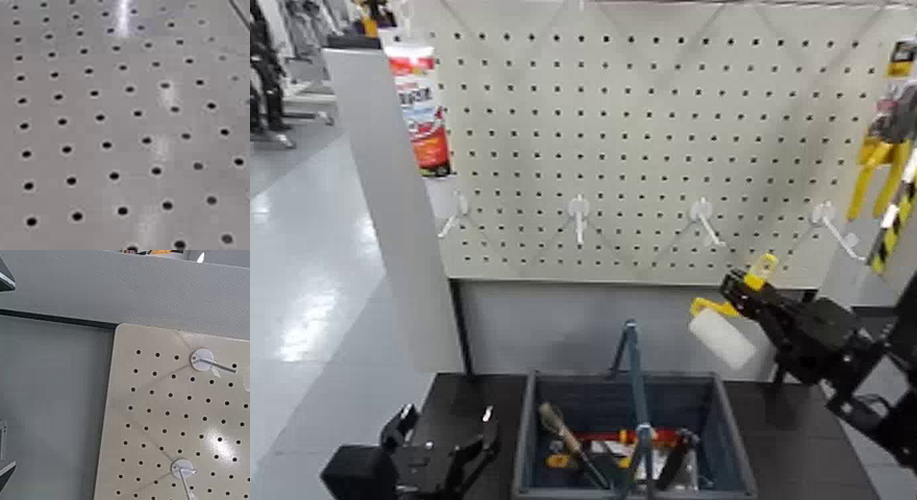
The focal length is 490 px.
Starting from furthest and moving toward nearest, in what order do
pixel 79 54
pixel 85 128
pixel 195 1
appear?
1. pixel 195 1
2. pixel 79 54
3. pixel 85 128

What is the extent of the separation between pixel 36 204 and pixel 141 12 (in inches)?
9.61

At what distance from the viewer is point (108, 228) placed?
29.6cm

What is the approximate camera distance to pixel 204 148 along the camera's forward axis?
0.350 metres

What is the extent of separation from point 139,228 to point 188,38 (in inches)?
8.21

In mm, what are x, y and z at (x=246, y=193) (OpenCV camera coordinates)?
(77, 44, 323)

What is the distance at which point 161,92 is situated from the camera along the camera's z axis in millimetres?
389

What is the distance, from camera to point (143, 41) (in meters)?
0.440

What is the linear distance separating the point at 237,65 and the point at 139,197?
6.46 inches

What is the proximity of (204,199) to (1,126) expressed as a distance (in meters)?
0.155

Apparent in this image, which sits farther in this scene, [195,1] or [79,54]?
[195,1]

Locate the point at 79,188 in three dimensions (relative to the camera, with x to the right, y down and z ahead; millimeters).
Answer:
(-31, 42, 317)

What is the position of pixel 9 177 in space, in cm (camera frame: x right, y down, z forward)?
(-7.8, 3.6, 32.1)

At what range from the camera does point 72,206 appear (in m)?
0.307

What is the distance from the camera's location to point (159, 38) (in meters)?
0.443

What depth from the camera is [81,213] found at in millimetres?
304

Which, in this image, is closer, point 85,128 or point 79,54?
point 85,128

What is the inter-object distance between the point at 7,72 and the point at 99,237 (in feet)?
0.582

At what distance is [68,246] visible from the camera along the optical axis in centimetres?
28.6

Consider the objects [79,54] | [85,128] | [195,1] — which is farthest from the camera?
[195,1]

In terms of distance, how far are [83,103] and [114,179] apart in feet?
0.258

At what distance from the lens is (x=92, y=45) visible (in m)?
0.432
